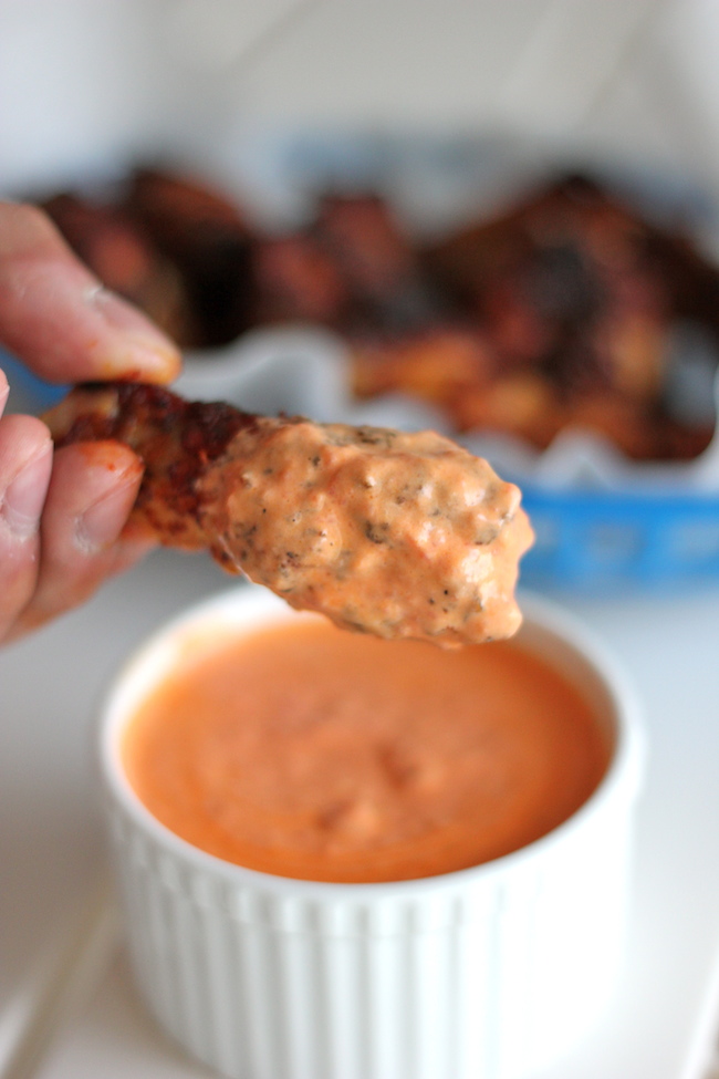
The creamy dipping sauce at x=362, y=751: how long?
Around 0.087 meters.
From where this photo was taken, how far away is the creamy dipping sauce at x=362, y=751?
Around 0.316 meters.
